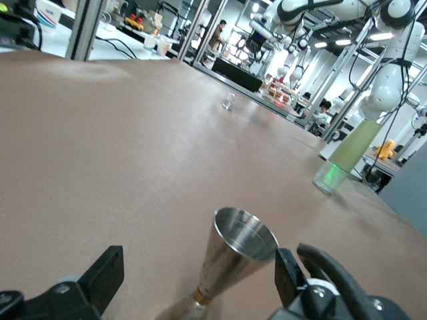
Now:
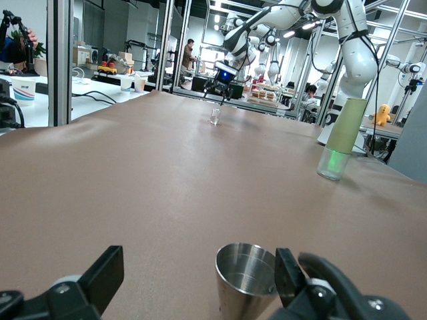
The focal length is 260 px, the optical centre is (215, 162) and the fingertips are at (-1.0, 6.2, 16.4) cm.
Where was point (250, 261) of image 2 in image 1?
[244, 230]
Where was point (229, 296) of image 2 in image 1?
[220, 251]
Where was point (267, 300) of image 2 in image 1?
[254, 265]
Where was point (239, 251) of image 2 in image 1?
[237, 218]
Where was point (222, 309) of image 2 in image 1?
[207, 265]
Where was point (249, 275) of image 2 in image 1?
[239, 243]
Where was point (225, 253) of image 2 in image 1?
[224, 215]
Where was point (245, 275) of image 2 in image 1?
[236, 242]
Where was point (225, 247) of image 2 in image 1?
[225, 209]
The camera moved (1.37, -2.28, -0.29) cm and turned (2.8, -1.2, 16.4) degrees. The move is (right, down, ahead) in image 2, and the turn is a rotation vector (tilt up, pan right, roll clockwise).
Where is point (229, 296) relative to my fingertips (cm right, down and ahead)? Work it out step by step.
Match in image 1: (220, 251)
Lens distortion: small
Without the rotation = (220, 251) rotated by (-2.8, 1.2, -16.4) degrees = (253, 259)
Parallax in y = 259 − 296 = -37 px
Pixels from centre = 259 − 162 = 97 px
Depth = (focal length × move down − pixels from centre × move ahead) / parallax = (260 × (-2.28) − 97 × (-0.29)) / (-37) = (-592.8 − (-28.13)) / (-37) = -564.67 / (-37) = 15.3 cm
Right of the camera = (x − centre x) × depth / focal length = (229 − 215) × 15.3 / 260 = 0.8 cm
Down from the camera = (y − centre y) × depth / focal length = (296 − 162) × 15.3 / 260 = 7.9 cm
Offset = (right, down, depth) − fingertips = (0.8, 7.9, 15.3) − (-1.0, 6.2, 16.4) = (1.8, 1.7, -1.1) cm
Is that point where the fingertips would close? maybe
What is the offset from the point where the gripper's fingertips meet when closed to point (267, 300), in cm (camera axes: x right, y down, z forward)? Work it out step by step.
Match in image 1: (254, 265)
Lens distortion: small
Without the rotation = (254, 265) rotated by (-2.8, 1.2, -16.4) degrees = (290, 264)
Parallax in y = 264 − 300 = -36 px
Pixels from centre = 264 − 162 = 102 px
Depth = (focal length × move down − pixels from centre × move ahead) / parallax = (260 × (-2.28) − 102 × (-0.29)) / (-36) = (-592.8 − (-29.58)) / (-36) = -563.22 / (-36) = 15.6 cm
Right of the camera = (x − centre x) × depth / focal length = (267 − 215) × 15.6 / 260 = 3.1 cm
Down from the camera = (y − centre y) × depth / focal length = (300 − 162) × 15.6 / 260 = 8.3 cm
Offset = (right, down, depth) − fingertips = (3.1, 8.3, 15.6) − (-1.0, 6.2, 16.4) = (4.1, 2.1, -0.8) cm
Is that point where the fingertips would close? no
